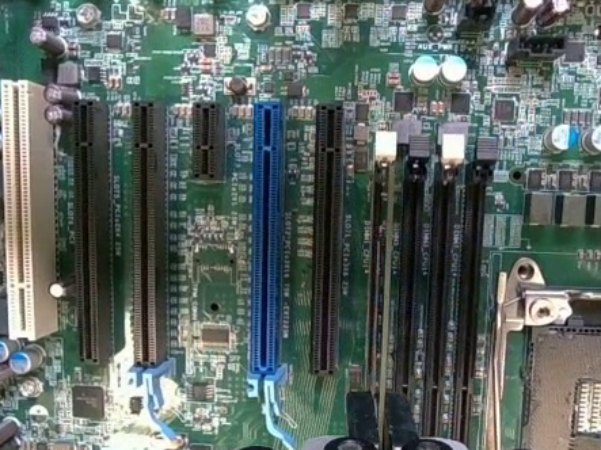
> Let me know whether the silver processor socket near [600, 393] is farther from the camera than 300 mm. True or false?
false
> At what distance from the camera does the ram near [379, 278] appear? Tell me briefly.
Close to 180 mm.
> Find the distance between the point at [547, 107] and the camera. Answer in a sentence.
I'd estimate 172 mm.
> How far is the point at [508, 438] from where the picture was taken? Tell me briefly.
About 178 mm.
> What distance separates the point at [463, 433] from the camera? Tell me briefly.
178 mm.
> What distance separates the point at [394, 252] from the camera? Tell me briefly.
About 179 mm from the camera.
